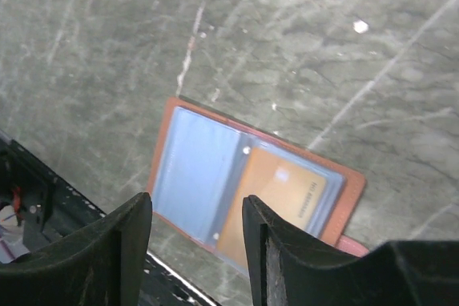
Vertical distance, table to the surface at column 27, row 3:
0 inches.
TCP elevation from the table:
3 inches.
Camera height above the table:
8 inches.
